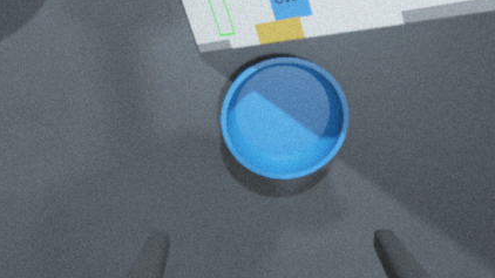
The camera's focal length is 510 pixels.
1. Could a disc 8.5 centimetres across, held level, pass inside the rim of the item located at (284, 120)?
No
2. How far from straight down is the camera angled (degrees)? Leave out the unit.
20
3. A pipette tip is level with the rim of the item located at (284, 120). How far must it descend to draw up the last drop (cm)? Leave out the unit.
1.1
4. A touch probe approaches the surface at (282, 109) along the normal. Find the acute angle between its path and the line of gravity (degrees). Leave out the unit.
0
